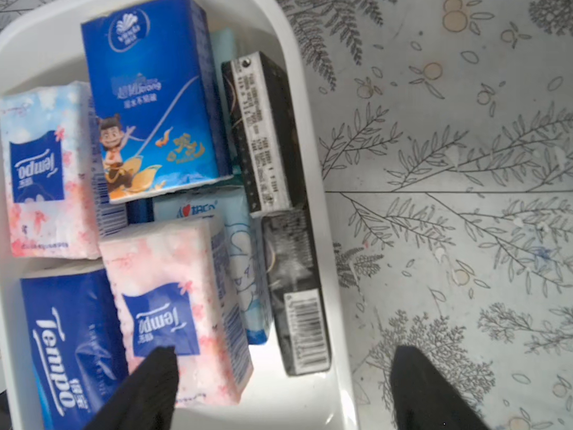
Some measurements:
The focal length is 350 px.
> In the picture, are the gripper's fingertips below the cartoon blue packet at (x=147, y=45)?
yes
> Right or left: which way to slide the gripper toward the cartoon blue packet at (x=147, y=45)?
left
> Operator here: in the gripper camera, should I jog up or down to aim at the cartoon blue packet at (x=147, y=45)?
up
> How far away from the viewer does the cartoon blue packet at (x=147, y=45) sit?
about 14.5 centimeters
